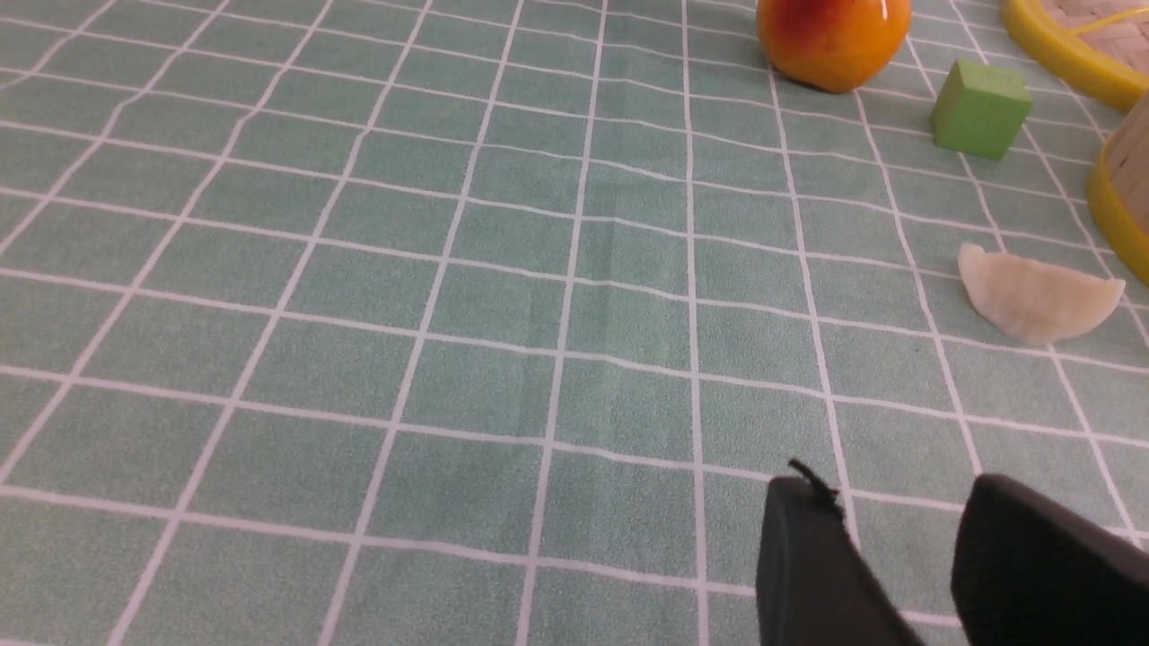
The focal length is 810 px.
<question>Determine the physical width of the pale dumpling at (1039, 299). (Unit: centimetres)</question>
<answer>3.4 cm</answer>
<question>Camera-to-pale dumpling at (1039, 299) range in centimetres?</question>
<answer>32.0 cm</answer>
